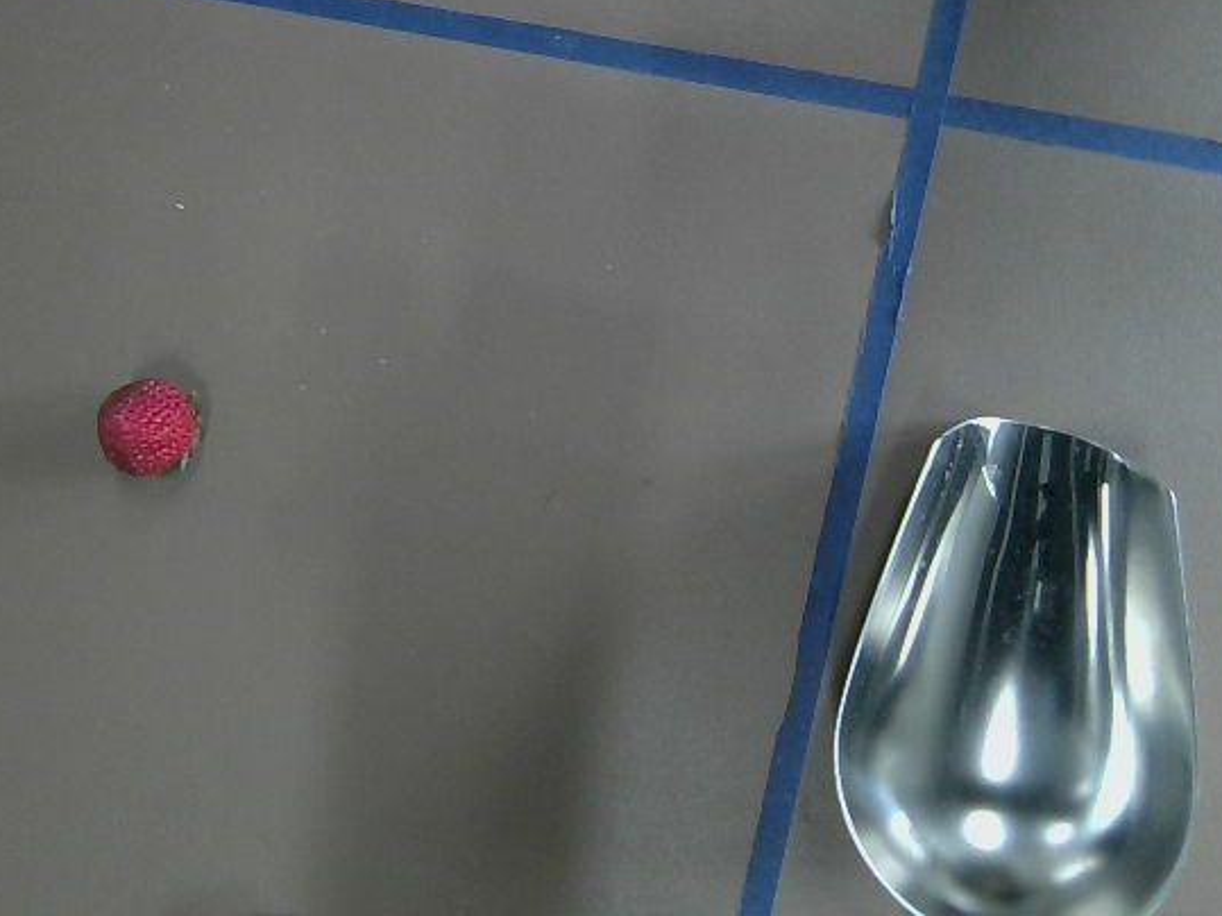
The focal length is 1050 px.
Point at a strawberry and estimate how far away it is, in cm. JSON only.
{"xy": [148, 422], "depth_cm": 34.0}
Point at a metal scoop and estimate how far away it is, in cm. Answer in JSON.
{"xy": [1014, 724], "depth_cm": 30.6}
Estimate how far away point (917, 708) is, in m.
0.312
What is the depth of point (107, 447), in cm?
34.0
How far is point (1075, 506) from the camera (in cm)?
31.4
